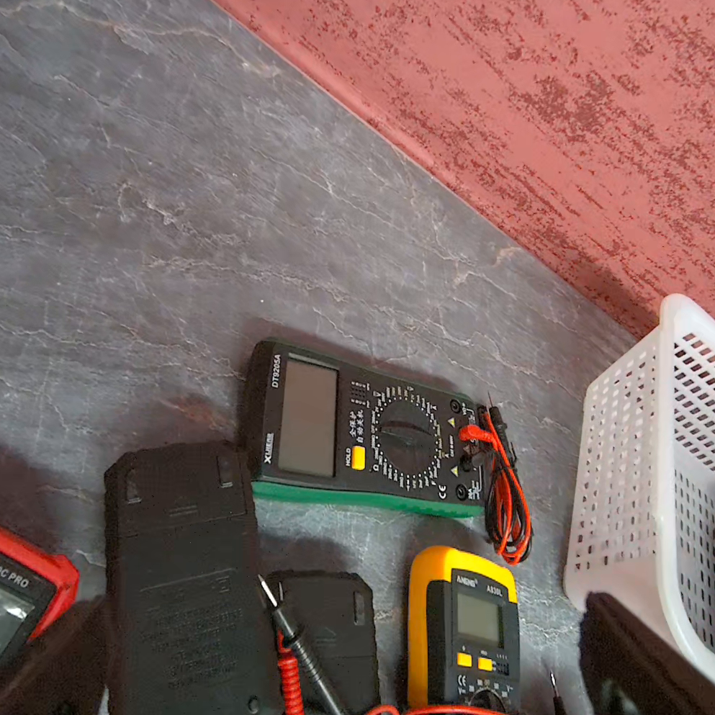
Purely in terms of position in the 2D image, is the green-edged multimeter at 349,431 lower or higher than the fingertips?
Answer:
higher
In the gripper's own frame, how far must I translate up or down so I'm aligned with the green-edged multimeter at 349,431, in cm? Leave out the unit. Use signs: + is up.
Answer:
-8.7
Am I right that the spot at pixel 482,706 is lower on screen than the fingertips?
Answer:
yes
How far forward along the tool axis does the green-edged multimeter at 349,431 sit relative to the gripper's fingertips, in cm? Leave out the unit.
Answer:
17.7
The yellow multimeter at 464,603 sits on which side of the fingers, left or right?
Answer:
right
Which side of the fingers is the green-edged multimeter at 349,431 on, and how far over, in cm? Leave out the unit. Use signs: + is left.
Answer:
-0.4
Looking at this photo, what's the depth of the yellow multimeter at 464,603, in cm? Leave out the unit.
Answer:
27.8
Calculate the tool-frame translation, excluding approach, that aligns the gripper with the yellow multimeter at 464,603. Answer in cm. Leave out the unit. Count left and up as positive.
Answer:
-7.0, -16.0
